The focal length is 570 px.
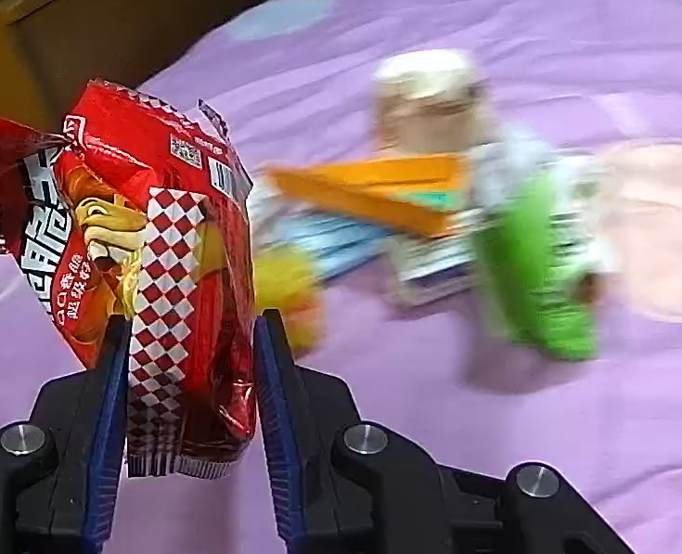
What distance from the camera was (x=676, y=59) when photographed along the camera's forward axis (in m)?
0.401

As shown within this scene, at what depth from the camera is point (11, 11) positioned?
19.41 inches

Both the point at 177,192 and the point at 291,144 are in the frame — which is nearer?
the point at 177,192

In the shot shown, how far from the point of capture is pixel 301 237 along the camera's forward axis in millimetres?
305

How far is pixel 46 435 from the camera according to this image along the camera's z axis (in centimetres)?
7.4

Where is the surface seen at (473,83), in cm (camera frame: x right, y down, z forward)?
(7.8, -10.3, 30.2)

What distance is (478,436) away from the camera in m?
0.232

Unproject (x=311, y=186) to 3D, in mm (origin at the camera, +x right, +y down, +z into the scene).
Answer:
(-15, -47, 297)

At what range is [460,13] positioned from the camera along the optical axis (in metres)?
0.568

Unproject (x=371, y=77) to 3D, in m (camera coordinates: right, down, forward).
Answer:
(0.032, -0.174, 0.489)

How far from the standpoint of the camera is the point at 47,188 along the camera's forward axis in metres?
0.119

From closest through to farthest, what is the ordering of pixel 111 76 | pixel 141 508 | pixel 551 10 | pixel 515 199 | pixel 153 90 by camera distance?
pixel 515 199
pixel 141 508
pixel 551 10
pixel 153 90
pixel 111 76

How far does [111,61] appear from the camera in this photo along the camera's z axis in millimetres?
667

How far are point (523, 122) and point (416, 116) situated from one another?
0.102 metres

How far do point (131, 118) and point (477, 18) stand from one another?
517 millimetres

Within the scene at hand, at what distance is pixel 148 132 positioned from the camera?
0.401ft

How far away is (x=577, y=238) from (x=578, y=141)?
0.540 feet

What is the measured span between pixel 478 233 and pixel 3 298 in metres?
0.327

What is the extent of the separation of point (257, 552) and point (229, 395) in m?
0.126

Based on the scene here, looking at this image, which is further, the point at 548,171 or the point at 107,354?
the point at 548,171

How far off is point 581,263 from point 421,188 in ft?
0.348

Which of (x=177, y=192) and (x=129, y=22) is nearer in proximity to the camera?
(x=177, y=192)

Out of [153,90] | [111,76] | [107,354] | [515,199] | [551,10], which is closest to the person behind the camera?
[107,354]
